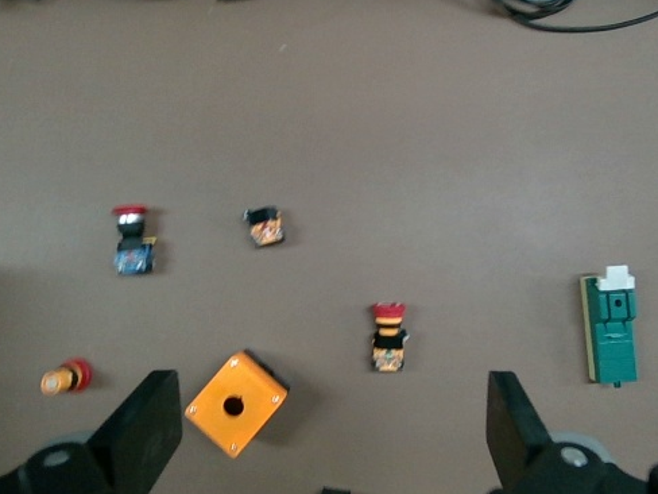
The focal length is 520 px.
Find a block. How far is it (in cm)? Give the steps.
Position in the image: (246, 393)
Opposite edges: (212, 379), (264, 425)
Span in the image = √((264 - 212)² + (425 - 379)²) = 69 px
Physical span ≈ 7.2 cm
Depth = focal length × physical span / span in the image = 520 × 7.2 / 69 = 54.3 cm
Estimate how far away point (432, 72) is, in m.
0.649
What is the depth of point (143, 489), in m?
0.129
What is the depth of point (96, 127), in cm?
63.8
